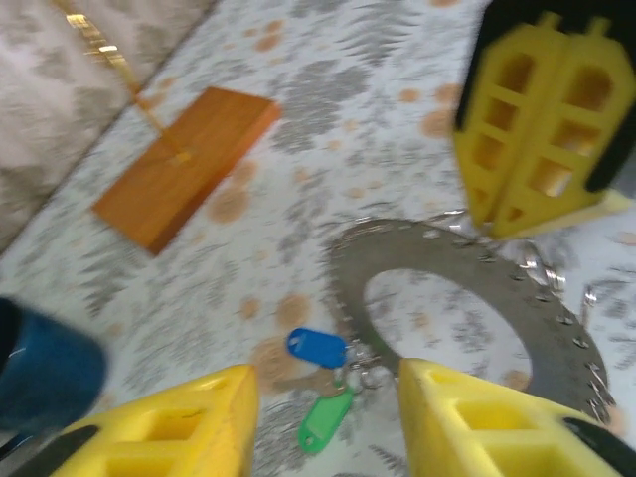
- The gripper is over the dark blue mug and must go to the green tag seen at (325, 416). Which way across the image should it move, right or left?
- right
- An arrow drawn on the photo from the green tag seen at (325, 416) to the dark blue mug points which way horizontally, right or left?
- left
